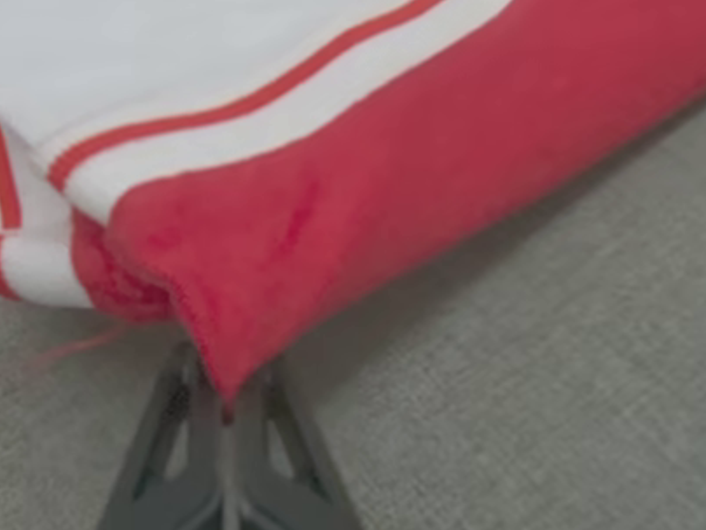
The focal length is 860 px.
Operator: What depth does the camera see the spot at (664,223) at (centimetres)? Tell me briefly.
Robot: About 16.9 cm from the camera.
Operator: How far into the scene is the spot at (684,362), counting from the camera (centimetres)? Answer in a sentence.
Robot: The spot at (684,362) sits about 15.2 cm away.
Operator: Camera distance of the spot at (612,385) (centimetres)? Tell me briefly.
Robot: Estimated at 14.7 cm.
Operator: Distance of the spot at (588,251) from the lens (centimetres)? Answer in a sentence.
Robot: That's 16.3 cm.
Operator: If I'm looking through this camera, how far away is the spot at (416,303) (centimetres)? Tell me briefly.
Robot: Roughly 15.1 cm from the viewpoint.
